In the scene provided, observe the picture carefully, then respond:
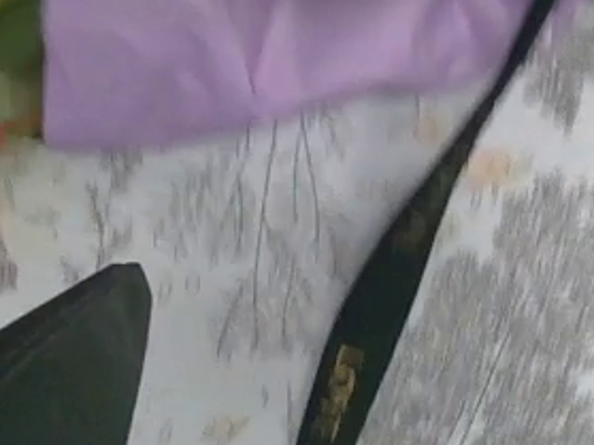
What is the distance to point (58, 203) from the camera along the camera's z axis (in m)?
0.375

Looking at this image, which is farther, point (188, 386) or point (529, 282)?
point (188, 386)

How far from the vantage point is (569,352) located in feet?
1.070

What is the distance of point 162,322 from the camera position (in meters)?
0.366

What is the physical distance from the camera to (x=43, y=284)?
0.378 m

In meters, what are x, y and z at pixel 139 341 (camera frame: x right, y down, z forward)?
(-0.025, 0.019, 0.154)

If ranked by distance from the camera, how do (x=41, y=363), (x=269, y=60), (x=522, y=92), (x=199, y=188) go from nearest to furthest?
(x=41, y=363), (x=269, y=60), (x=522, y=92), (x=199, y=188)

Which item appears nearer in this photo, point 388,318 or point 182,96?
point 182,96

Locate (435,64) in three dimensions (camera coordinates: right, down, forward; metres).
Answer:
(0.046, -0.052, 0.299)

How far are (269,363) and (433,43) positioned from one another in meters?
0.138

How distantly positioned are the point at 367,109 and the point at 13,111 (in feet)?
0.404

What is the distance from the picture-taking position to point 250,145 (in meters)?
0.354

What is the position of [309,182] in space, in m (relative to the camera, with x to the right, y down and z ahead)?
(0.006, -0.016, 0.348)

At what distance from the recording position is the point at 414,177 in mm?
338

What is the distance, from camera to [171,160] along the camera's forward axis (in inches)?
14.26

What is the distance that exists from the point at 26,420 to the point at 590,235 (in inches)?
10.03

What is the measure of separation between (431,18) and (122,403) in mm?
188

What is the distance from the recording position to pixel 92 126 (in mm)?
303

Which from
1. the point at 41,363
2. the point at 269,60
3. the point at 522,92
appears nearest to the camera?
the point at 41,363

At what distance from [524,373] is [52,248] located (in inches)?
7.48

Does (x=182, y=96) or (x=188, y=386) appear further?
(x=188, y=386)

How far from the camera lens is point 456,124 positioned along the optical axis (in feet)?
1.092

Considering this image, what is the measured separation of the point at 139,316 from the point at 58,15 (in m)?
0.151
